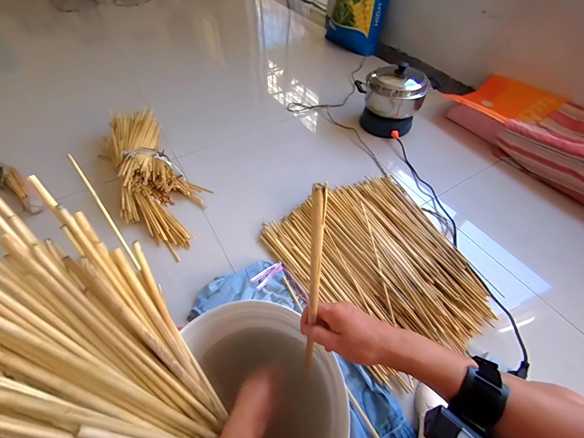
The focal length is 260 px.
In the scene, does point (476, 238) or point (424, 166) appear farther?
point (476, 238)

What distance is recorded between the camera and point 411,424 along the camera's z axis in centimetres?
64.0

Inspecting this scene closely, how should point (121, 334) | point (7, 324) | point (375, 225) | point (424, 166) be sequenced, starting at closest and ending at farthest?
point (7, 324), point (121, 334), point (375, 225), point (424, 166)

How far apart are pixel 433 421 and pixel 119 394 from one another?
0.377m

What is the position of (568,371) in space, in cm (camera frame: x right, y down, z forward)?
(86.6, 47.9, 82.4)

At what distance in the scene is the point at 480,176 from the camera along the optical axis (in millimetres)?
1429

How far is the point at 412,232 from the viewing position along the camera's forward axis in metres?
0.949

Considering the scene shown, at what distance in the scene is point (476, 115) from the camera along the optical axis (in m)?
1.326

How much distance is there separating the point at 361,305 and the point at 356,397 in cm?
23.6

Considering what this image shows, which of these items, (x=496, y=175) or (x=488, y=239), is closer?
(x=496, y=175)

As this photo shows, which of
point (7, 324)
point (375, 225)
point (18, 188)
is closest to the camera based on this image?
point (7, 324)

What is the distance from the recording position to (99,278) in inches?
13.01

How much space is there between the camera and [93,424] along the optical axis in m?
0.309

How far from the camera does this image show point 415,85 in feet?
4.048

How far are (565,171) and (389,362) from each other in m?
1.348

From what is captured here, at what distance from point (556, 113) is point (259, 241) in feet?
5.228

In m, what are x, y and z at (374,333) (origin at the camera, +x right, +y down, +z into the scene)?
(0.098, 0.137, 0.314)

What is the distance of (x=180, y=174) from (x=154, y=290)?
0.859 metres

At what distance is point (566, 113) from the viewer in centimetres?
130.0

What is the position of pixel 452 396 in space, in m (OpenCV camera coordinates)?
(0.169, 0.187, 0.277)

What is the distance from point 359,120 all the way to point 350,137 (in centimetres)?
13.8

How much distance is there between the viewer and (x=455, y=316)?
77.3cm

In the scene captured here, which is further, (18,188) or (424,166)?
(424,166)
